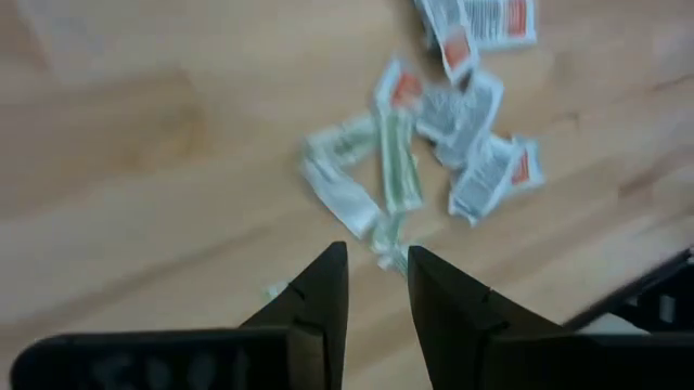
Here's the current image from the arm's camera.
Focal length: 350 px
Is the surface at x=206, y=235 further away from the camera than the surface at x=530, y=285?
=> no
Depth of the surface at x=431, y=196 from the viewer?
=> 22.5 centimetres
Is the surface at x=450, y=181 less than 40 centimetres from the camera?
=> yes
